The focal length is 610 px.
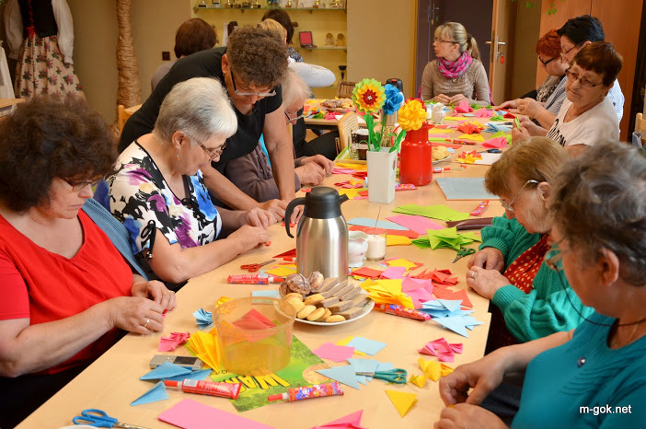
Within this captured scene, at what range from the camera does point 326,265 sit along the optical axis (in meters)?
1.77

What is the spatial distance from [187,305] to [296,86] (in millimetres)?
1888

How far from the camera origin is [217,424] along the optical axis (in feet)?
3.94

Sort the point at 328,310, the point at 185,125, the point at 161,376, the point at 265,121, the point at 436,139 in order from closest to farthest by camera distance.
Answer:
the point at 161,376
the point at 328,310
the point at 185,125
the point at 265,121
the point at 436,139

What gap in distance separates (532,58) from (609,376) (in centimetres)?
806

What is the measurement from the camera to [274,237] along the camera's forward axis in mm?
2301

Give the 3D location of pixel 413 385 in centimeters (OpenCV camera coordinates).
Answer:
(20, 38, 133)

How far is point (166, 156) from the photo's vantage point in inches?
83.8

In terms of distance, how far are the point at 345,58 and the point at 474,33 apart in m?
2.41

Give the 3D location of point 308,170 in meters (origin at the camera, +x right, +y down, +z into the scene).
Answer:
(-0.07, -0.23, 3.14)

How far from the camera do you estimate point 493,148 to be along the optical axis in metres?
3.71

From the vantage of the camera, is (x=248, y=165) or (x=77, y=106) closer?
(x=77, y=106)

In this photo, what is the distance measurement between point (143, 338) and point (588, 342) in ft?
3.40

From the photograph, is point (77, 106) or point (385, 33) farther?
point (385, 33)

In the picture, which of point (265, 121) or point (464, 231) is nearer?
point (464, 231)

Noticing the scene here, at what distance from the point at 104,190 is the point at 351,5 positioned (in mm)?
5822

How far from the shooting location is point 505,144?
377 centimetres

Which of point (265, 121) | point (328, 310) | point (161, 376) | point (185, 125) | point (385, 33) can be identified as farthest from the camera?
point (385, 33)

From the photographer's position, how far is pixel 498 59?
270 inches

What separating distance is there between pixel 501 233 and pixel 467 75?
4016mm

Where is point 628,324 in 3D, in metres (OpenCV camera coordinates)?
(0.51, 0.18, 1.01)

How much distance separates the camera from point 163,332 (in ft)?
5.12

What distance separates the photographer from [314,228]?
68.9 inches
